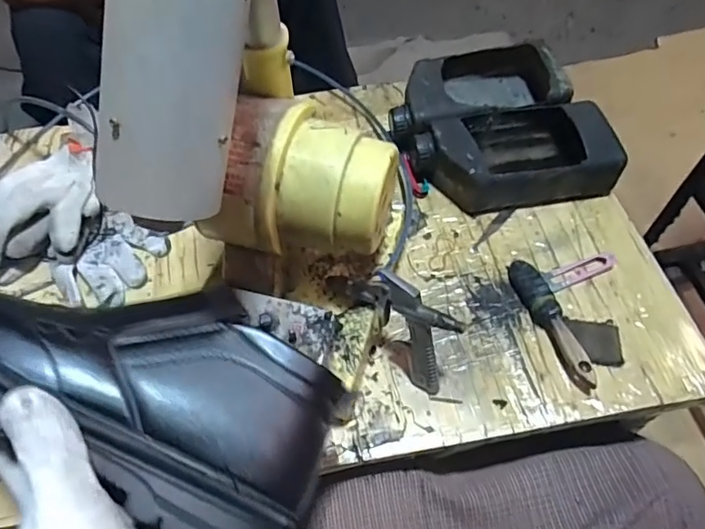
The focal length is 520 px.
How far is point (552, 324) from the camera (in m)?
0.508
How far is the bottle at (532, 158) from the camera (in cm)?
61.5
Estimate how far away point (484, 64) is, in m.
0.643
